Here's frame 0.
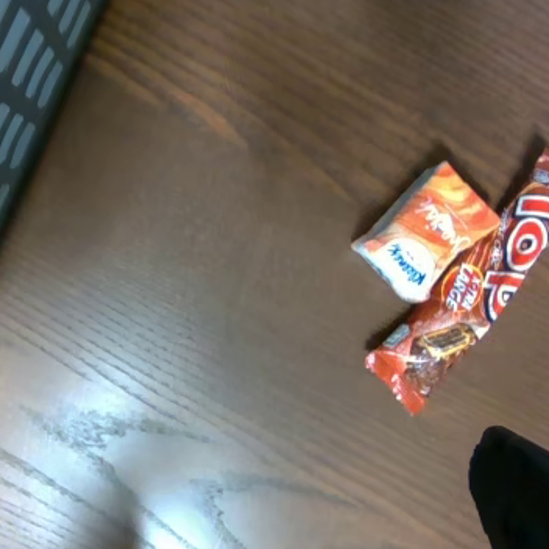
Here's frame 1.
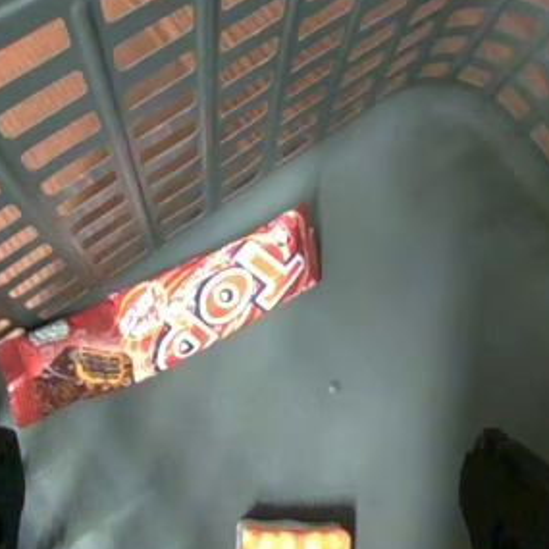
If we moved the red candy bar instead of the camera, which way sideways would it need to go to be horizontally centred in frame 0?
left

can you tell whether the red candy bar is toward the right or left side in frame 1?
left

